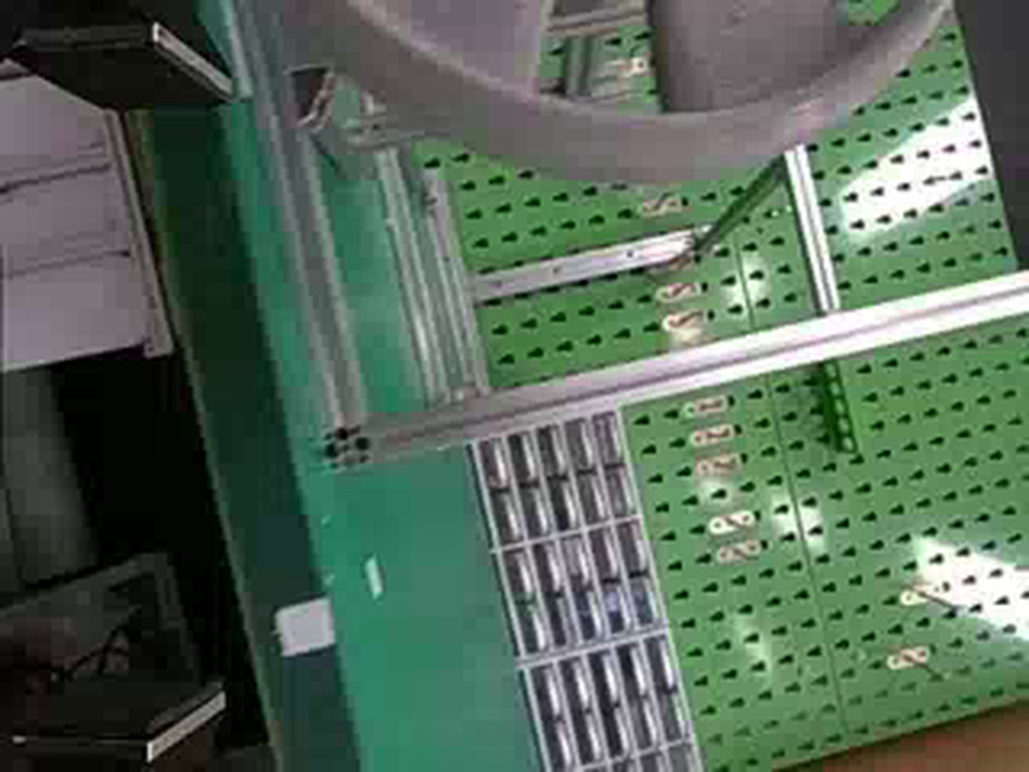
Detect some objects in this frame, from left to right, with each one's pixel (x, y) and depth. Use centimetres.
1. metal bracket: [319, 91], 33.5 cm
2. aluminum frame: [339, 390], 32.4 cm
3. gray plastic ring: [422, 78], 20.1 cm
4. metal bracket: [651, 252], 114.5 cm

